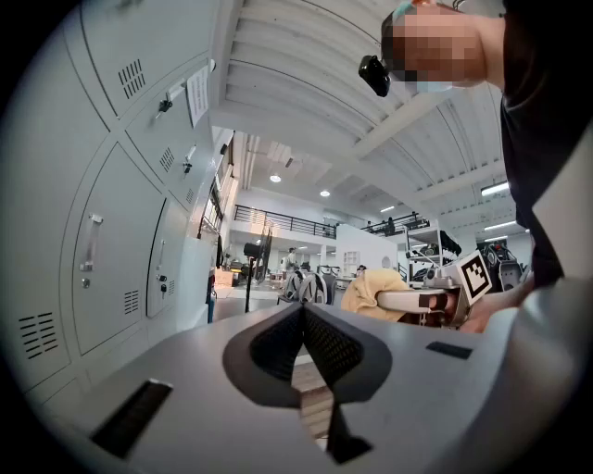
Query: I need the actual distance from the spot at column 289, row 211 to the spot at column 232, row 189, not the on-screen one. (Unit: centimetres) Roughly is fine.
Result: 270 cm
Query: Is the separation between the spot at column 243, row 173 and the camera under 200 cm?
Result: no
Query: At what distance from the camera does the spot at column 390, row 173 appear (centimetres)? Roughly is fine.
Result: 210 cm
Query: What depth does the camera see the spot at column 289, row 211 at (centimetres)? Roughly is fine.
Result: 634 cm
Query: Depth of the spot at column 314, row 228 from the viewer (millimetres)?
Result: 6232 mm
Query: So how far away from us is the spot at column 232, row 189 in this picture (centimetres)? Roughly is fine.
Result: 542 cm
